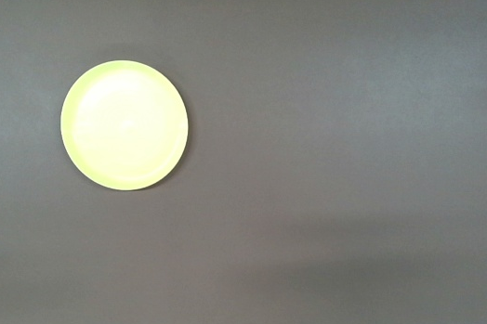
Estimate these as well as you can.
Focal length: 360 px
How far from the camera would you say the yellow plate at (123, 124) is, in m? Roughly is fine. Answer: about 0.53 m
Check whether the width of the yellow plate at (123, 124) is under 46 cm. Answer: yes
